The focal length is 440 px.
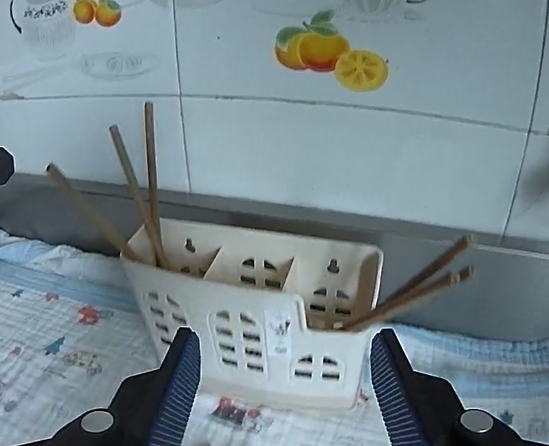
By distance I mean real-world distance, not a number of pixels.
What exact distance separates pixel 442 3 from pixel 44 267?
1.815ft

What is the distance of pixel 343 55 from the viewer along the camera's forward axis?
35.4 centimetres

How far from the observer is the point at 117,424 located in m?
0.078

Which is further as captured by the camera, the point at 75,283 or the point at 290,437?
the point at 75,283

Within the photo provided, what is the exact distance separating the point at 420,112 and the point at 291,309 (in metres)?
0.205

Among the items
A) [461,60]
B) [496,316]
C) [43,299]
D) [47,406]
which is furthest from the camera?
[43,299]

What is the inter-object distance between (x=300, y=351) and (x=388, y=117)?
0.213m

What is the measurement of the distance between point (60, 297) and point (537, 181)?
543mm

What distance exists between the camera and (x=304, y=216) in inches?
16.95

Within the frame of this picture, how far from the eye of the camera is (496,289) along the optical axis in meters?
0.393

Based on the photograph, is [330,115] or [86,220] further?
[86,220]

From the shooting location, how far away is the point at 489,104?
336 millimetres

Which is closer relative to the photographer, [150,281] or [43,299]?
[150,281]

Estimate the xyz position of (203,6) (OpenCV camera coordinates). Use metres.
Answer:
(-0.065, -0.199, 0.364)

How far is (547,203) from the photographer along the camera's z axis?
36.1 centimetres

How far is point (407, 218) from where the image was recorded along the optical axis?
417 mm

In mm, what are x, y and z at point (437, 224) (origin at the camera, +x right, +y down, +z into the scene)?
(160, 1, 409)

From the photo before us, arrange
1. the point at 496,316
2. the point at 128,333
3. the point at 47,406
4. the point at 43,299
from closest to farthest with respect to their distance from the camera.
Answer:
1. the point at 47,406
2. the point at 496,316
3. the point at 128,333
4. the point at 43,299

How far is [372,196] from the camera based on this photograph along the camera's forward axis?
41.6cm

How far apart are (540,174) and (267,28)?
0.282 metres

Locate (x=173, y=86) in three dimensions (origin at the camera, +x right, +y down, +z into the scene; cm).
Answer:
(-10.1, -13.6, 41.5)

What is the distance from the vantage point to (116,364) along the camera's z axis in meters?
0.408

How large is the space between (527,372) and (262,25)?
42.3cm
